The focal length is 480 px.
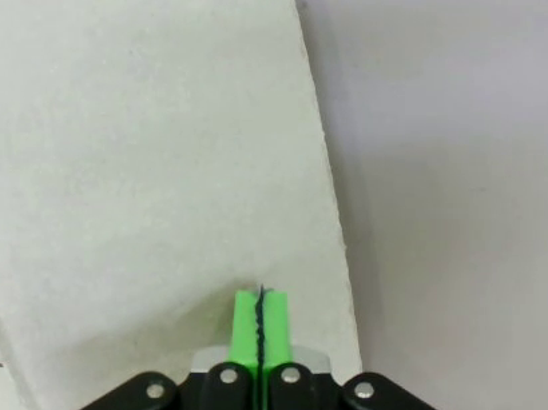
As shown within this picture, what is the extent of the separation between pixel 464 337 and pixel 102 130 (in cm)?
17.9

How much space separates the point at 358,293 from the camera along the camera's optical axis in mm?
207

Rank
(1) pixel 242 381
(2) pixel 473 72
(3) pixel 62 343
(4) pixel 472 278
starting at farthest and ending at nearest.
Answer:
(4) pixel 472 278
(2) pixel 473 72
(3) pixel 62 343
(1) pixel 242 381

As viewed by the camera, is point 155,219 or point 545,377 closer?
point 155,219

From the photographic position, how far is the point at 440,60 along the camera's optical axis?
17.7cm

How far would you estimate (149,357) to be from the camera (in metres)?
0.14

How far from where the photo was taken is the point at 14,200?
0.11 meters

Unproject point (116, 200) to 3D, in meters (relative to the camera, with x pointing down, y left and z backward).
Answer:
(-0.001, 0.043, -0.127)

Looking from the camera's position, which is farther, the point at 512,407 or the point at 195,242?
the point at 512,407

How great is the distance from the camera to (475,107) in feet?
0.59

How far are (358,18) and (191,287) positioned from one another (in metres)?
0.12

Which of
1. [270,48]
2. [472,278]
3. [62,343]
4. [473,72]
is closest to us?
[62,343]

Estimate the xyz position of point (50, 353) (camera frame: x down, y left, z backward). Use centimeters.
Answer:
(4.4, 6.4, -12.3)

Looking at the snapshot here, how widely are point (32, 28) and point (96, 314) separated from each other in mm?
82

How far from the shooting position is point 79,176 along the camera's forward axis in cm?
12.1

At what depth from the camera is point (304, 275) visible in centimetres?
16.2

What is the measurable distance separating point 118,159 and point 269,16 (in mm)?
68

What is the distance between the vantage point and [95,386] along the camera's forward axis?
0.431 ft

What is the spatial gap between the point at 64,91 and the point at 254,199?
0.07 meters

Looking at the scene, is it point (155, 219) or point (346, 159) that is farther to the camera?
point (346, 159)

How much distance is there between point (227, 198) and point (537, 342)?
169 millimetres

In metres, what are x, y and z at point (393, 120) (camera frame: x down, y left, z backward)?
(-0.033, -0.048, -0.186)

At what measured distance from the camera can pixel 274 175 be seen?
0.15 metres
